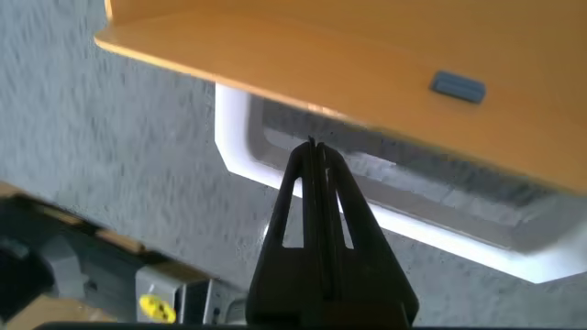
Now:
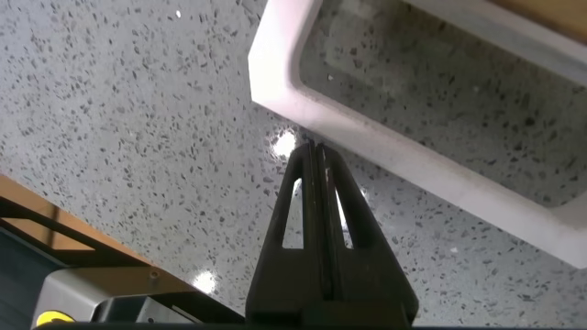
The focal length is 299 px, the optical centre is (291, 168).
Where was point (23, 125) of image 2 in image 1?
[84, 185]
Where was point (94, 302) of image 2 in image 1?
[173, 288]
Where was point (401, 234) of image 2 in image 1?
hidden
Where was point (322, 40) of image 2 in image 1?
[279, 112]
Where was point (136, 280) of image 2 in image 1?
hidden
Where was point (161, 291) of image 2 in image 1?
hidden
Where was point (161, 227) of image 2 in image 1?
[200, 247]
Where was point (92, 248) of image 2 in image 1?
hidden
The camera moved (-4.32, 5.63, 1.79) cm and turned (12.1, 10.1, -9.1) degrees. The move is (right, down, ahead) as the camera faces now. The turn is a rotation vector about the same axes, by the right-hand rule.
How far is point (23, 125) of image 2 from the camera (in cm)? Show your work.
Same point in image 1: (84, 185)
Lens distortion: small
Corrected for the turn = (84, 185) rotated by (-12.1, -10.1, 9.1) degrees = (-18, 213)
Disparity in y = 213 - 125 = 88 px
Pixels from centre = 213 - 168 = 45 px
Depth = (focal length * move down - pixels from centre * move ahead) / disparity = (299 * 5.63 - 45 * 1.79) / 88 = (1683.37 - 80.55) / 88 = 1602.82 / 88 = 18.2 cm
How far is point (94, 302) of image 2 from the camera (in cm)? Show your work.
Same point in image 1: (173, 288)
Lens distortion: small
Corrected for the turn = (173, 288) rotated by (-12.1, -10.1, 9.1) degrees = (59, 357)
Disparity in y = 357 - 302 = 55 px
Pixels from centre = 357 - 168 = 189 px
Depth = (focal length * move down - pixels from centre * move ahead) / disparity = (299 * 5.63 - 189 * 1.79) / 55 = (1683.37 - 338.31) / 55 = 1345.06 / 55 = 24.5 cm
